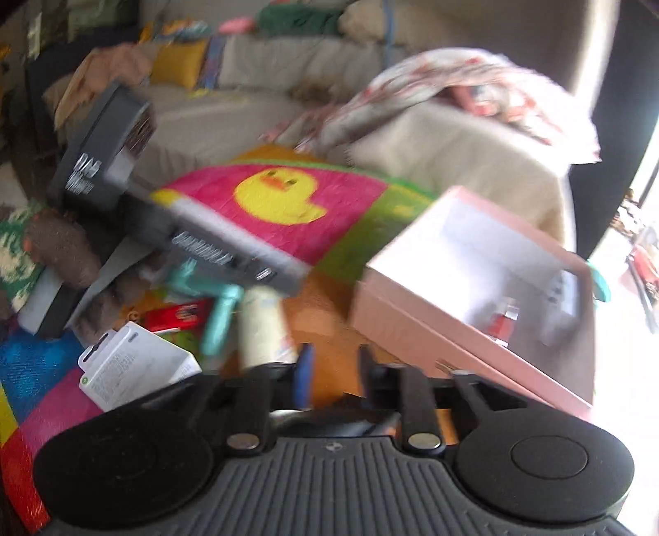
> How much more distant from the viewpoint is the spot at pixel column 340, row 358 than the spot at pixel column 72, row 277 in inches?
4.1 in.
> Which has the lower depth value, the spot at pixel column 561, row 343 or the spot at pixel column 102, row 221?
The spot at pixel column 102, row 221.
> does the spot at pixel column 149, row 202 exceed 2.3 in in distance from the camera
Yes.
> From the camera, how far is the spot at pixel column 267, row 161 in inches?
17.7 in.
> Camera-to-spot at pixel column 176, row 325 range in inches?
8.5 in.
